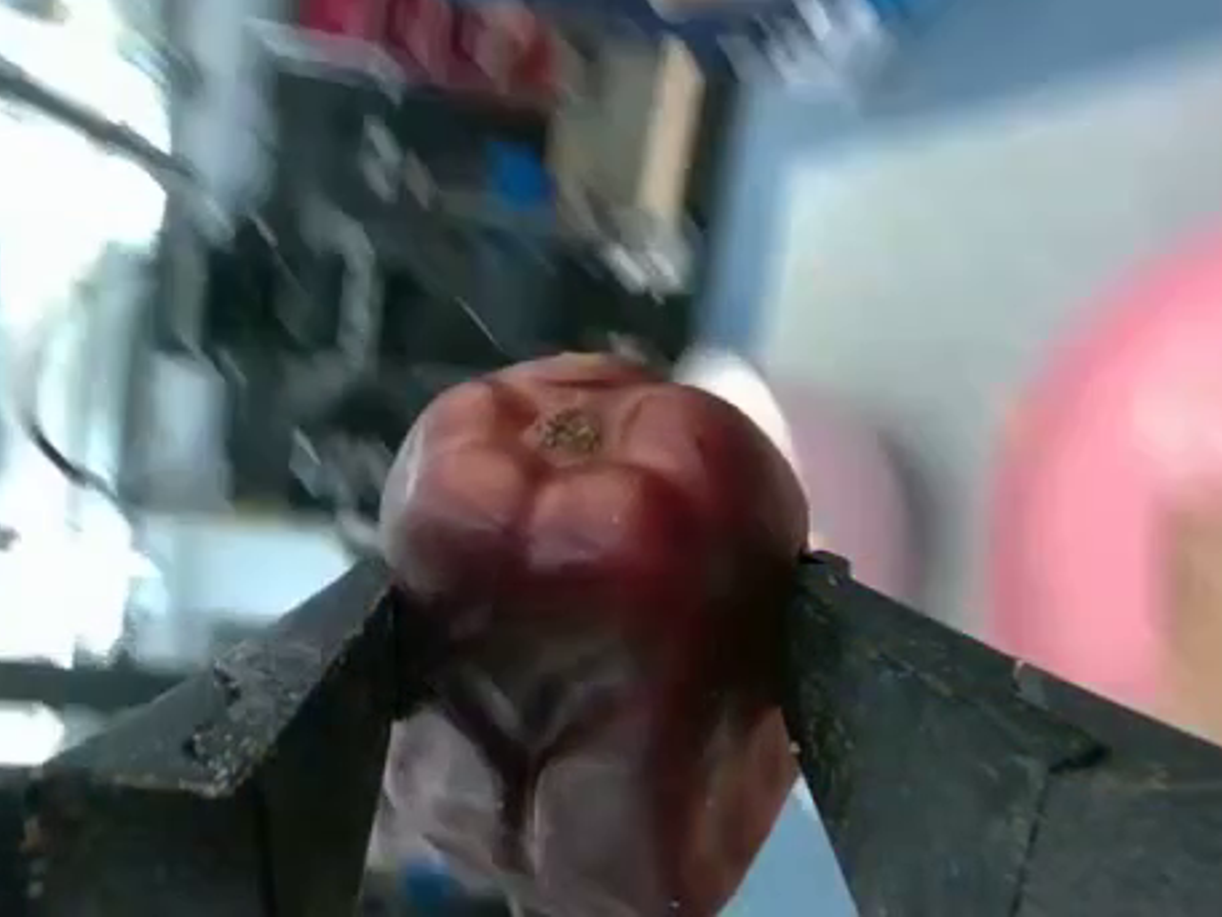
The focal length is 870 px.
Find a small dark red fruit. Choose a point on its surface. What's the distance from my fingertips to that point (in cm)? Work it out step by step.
Where the fingertips would meet: at (579, 590), depth ≈ 10.9 cm
Small dark red fruit: at (594, 506), depth ≈ 9.2 cm
Forward = object depth - fingertip depth = 9.2 - 10.9 = -1.7 cm
Right of the fingertips ≈ 0.0 cm
Down from the fingertips ≈ -1.2 cm
Straight-line distance = √(forward² + right² + down²) = √((-1.7)² + 0.0² + (-1.2)²) = 2.1 cm
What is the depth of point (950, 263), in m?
0.41
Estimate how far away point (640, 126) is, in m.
3.49
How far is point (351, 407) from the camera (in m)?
0.39
